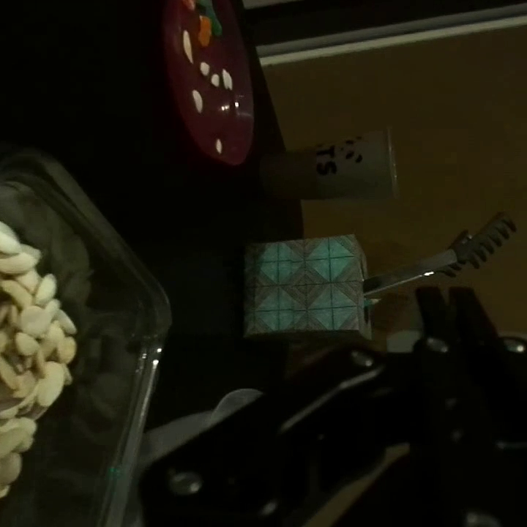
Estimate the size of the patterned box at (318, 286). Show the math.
Physical size ~ 13.0 cm
Edges: (245, 286), (361, 286)
Size in the image = 361 - 245 = 116 px
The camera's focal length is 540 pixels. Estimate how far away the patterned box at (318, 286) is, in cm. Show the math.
Depth = focal length * physical size / size in the image = 540 * 13.0 / 116 = 60.5 cm
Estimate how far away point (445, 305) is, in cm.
15.2
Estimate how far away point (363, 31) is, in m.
2.12
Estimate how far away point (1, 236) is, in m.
0.23
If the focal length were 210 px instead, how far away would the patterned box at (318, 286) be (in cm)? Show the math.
Depth = focal length * physical size / size in the image = 210 * 13.0 / 116 = 23.5 cm
